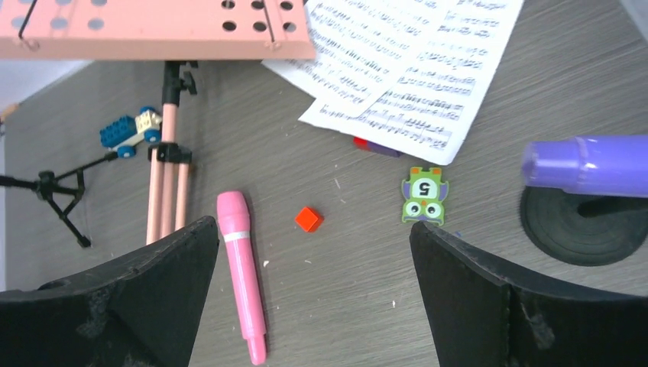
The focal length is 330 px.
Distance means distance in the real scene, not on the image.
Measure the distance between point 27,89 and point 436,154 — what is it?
89.6cm

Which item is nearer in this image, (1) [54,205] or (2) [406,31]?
(2) [406,31]

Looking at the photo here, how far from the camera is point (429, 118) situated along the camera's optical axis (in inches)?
15.78

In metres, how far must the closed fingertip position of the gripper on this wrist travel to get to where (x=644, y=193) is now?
0.164

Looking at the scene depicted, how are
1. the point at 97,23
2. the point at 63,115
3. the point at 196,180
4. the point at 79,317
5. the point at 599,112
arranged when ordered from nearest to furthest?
the point at 79,317 < the point at 599,112 < the point at 97,23 < the point at 196,180 < the point at 63,115

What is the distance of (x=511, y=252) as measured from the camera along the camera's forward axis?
37.0 cm

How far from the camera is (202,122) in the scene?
55.8cm

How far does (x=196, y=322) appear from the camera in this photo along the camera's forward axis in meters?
0.126

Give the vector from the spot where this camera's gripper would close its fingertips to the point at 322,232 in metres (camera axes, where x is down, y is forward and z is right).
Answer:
(0.043, 0.302, 0.007)

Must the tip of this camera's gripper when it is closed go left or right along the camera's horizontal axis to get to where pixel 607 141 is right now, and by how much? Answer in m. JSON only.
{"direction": "right", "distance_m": 0.146}

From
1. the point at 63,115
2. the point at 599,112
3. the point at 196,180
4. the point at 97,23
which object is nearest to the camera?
the point at 599,112

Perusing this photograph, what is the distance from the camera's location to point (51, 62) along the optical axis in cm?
69.8

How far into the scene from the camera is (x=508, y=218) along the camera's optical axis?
14.85 inches

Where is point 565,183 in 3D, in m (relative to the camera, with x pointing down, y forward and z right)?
(-0.002, 0.169, 0.126)

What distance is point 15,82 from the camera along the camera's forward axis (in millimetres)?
723

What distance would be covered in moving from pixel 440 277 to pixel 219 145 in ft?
1.571

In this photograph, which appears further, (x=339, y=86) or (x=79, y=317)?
(x=339, y=86)

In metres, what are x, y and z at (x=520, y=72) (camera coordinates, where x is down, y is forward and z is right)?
(-0.141, 0.399, 0.244)

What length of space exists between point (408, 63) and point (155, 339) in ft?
1.452

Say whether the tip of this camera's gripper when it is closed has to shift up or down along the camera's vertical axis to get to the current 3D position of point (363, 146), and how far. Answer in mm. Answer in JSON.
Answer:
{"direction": "up", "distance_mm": 72}

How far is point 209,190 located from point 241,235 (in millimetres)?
116

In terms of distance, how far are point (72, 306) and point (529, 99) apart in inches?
18.14

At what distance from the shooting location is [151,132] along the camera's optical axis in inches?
22.26

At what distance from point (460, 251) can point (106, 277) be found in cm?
10.2

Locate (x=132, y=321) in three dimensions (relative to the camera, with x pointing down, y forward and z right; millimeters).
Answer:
(34, 83, -47)

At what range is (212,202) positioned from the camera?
20.59 inches

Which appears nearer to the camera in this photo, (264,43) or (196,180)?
(264,43)
